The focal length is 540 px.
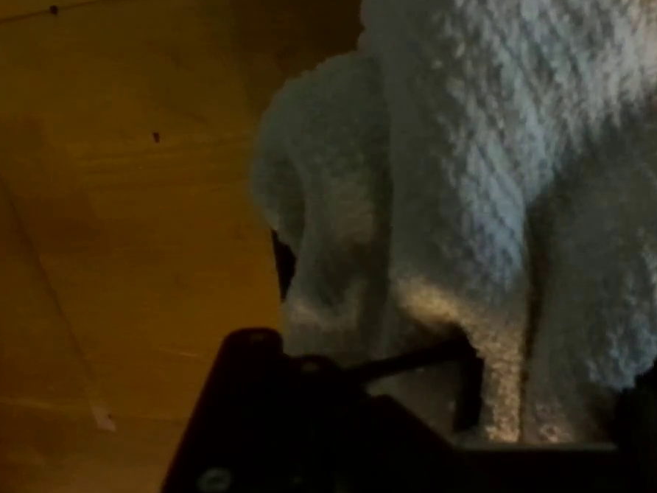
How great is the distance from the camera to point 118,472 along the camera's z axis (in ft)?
1.72

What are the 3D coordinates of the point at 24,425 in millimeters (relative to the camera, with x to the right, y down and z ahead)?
(-293, 174, 550)

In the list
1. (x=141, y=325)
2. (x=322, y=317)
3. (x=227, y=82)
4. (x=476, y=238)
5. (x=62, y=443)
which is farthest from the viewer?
(x=62, y=443)

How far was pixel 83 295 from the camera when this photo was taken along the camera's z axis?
429 mm

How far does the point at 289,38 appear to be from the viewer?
27.9 centimetres

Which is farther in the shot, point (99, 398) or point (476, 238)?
point (99, 398)

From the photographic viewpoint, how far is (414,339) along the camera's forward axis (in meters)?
0.12

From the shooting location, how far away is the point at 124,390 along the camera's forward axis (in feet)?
1.52

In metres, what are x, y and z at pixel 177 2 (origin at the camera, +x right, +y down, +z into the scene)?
(-0.079, -0.129, 0.294)

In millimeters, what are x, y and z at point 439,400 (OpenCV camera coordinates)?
(25, 35, 120)

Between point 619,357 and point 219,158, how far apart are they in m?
0.27

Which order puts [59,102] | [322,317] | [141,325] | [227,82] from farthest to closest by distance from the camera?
[141,325]
[59,102]
[227,82]
[322,317]

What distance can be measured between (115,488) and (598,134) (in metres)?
0.57

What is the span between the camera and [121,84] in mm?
330

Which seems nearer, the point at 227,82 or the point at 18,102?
the point at 227,82

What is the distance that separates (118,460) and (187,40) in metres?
0.40

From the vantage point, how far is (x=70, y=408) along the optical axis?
0.51 m

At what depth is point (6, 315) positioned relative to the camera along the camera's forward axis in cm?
47.7

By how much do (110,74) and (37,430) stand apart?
1.256ft

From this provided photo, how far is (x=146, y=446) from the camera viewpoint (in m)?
0.49

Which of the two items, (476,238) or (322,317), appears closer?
(476,238)

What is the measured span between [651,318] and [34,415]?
57.0 cm
